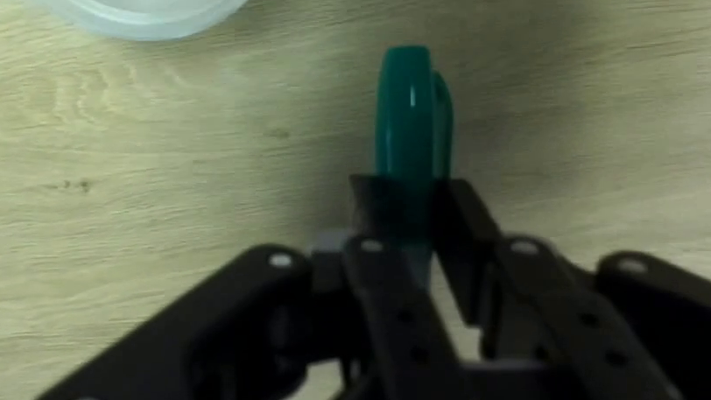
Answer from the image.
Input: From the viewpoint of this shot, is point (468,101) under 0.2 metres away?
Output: no
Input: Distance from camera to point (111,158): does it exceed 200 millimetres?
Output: yes
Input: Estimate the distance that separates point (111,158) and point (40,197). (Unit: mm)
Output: It's about 54 millimetres.
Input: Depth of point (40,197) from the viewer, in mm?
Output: The camera is 366 millimetres from point (40,197).
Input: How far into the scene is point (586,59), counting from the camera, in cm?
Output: Estimated at 36 centimetres.
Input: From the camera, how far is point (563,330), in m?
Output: It's 0.10 metres away.
